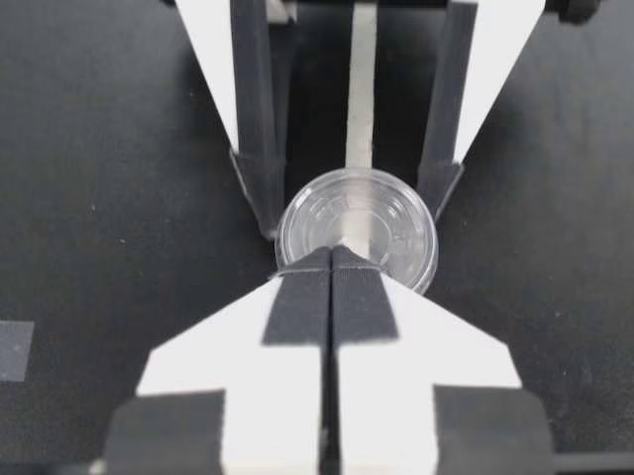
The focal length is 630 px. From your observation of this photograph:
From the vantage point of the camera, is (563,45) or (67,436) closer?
(67,436)

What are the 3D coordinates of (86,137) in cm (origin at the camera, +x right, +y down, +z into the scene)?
(-8.7, -3.4, 21.9)

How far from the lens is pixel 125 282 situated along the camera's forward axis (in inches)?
7.87

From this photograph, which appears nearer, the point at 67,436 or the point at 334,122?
the point at 67,436

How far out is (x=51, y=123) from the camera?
221mm

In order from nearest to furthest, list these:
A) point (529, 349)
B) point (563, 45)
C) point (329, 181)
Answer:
point (329, 181), point (529, 349), point (563, 45)

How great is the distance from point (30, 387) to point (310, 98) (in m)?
0.131

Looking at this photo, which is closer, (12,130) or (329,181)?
(329,181)

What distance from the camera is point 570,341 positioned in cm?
19.6

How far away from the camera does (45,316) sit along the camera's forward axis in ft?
0.641

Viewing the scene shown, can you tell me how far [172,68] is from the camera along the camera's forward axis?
9.05 inches

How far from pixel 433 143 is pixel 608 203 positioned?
78 millimetres

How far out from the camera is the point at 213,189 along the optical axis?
0.212 metres

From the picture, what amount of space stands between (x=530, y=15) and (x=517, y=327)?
0.093 metres

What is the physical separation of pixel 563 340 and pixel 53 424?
6.08 inches

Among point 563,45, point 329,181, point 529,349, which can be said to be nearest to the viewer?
point 329,181

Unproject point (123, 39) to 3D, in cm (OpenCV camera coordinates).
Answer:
(-7.9, -7.3, 23.4)

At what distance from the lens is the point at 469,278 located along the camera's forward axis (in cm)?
20.3

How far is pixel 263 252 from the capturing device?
0.204 meters

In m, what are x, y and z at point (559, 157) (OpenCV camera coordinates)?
(0.077, -0.027, 0.220)

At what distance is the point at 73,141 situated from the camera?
0.716 feet

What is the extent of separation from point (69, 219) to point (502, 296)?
143 mm

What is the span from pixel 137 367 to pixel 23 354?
0.035 meters
